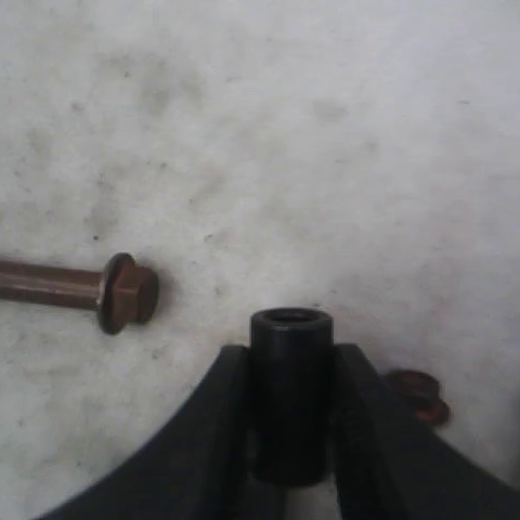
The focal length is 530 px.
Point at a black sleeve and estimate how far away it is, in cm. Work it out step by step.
Position in the image: (290, 394)
Edge pixels: (292, 308), (292, 486)
Size in pixels = 486 - 308 = 178 px
Real size ≈ 3.6 cm
Depth = focal length · real size / size in pixels = 530 · 3.6 / 178 = 10.7 cm
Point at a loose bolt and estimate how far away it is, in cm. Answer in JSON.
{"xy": [53, 286], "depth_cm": 13.2}
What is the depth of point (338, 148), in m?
0.14
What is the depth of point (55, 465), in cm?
14.8
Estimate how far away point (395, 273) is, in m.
0.14
